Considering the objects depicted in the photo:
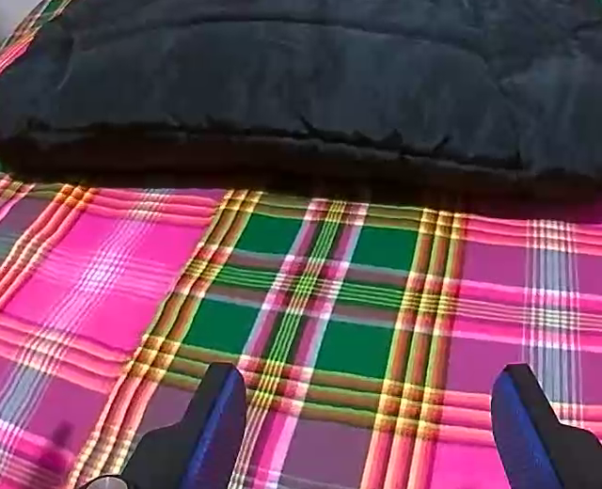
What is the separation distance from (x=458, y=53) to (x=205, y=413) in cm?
28.8

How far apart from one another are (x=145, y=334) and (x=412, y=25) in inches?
9.42

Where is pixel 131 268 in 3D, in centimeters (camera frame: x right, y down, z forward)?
(-10.5, 1.5, 34.7)

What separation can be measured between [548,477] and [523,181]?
0.269m

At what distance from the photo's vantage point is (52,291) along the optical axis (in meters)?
0.336

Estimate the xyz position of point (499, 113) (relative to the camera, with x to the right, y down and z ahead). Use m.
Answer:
(0.114, -0.076, 0.315)

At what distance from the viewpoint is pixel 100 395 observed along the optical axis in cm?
27.7

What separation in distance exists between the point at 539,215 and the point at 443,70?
11.2 centimetres

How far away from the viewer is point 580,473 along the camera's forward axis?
7.6 centimetres

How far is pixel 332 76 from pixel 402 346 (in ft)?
0.530

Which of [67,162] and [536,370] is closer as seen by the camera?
[536,370]

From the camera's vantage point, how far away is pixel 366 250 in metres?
0.340

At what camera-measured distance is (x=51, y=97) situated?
38.2cm

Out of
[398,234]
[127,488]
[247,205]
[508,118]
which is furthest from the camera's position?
[247,205]

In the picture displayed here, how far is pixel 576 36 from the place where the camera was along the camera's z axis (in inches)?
13.53

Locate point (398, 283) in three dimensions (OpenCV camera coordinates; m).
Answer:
(0.054, 0.022, 0.320)

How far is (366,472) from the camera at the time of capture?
0.238m

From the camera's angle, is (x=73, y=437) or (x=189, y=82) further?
(x=189, y=82)

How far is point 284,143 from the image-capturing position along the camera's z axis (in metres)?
0.347

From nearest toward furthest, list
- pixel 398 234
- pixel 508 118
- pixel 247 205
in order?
pixel 508 118 < pixel 398 234 < pixel 247 205

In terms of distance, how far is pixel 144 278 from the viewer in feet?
1.115

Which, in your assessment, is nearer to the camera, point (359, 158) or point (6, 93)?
point (359, 158)

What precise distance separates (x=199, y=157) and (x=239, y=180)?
3.5 cm
